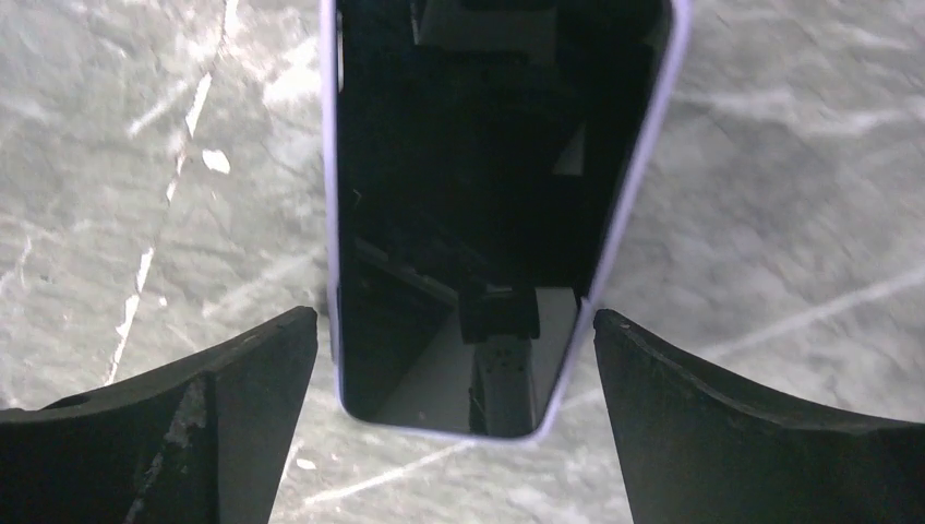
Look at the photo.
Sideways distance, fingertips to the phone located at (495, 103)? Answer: right 1.2 cm
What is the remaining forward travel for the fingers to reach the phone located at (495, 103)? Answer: 1.9 cm
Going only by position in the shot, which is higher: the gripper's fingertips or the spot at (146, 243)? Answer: the spot at (146, 243)
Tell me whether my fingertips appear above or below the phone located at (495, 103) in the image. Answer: below
